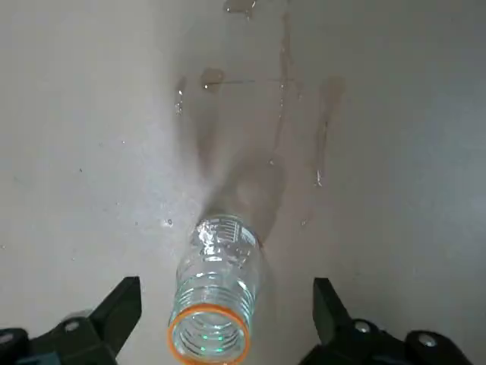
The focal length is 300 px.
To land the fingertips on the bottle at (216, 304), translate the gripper 6 millimetres to the left, 9 millimetres down and 7 millimetres back.
